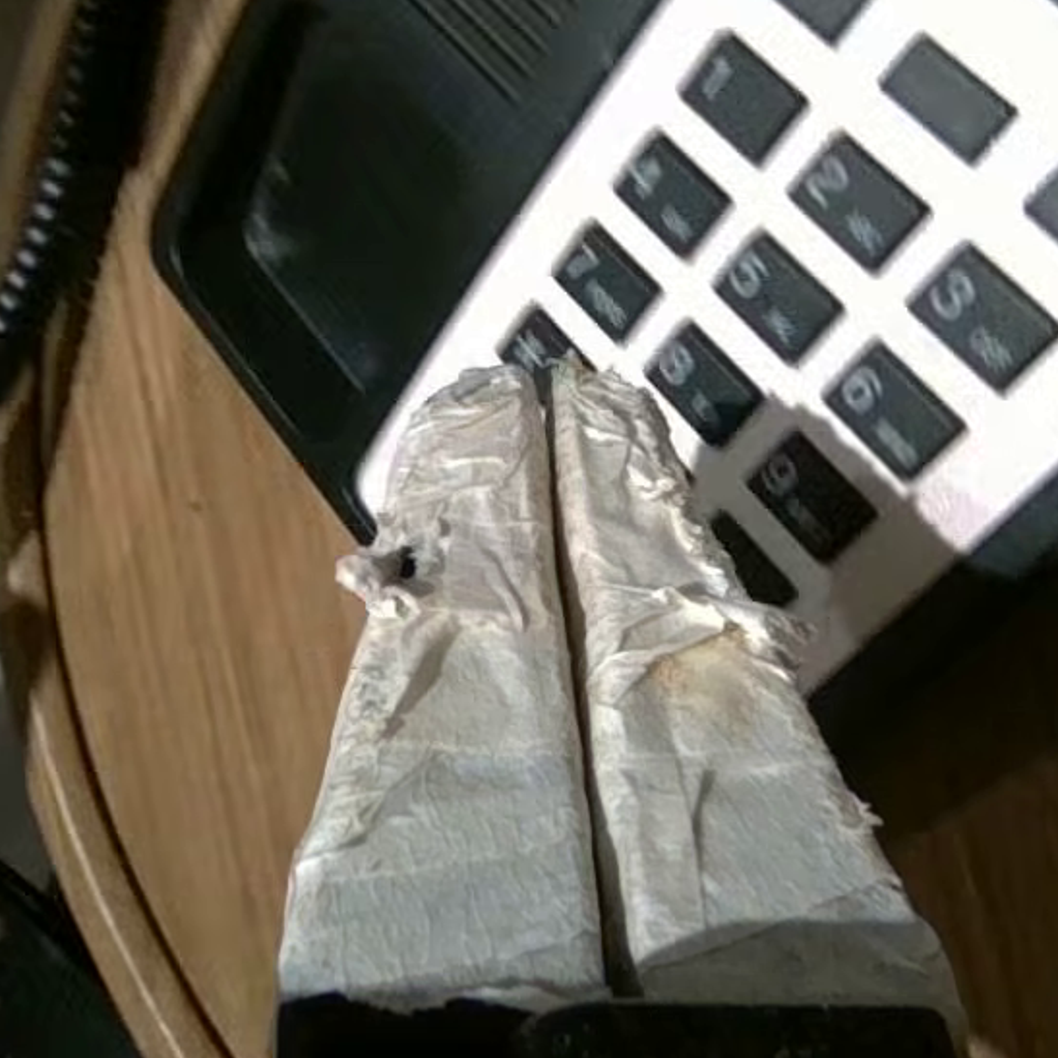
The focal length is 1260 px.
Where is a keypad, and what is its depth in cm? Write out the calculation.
Location: (681, 204)
Edges: (635, 158), (708, 231)
Apparent size = √((708 − 635)² + (231 − 158)²) = 103 px
Real size ≈ 1.4 cm
Depth = focal length × real size / apparent size = 1260 × 1.4 / 103 = 17.1 cm
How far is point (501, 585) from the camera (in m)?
0.093
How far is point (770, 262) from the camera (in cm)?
15.6
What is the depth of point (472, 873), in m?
0.074
